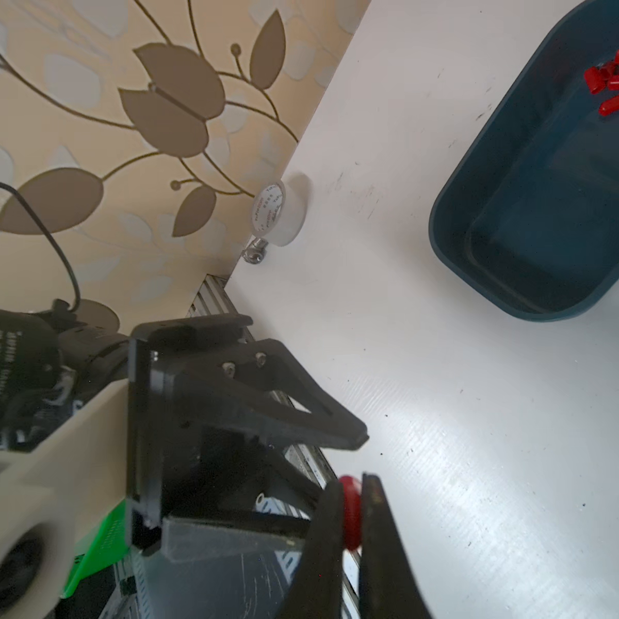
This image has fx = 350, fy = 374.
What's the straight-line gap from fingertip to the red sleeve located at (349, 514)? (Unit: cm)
1.1 centimeters

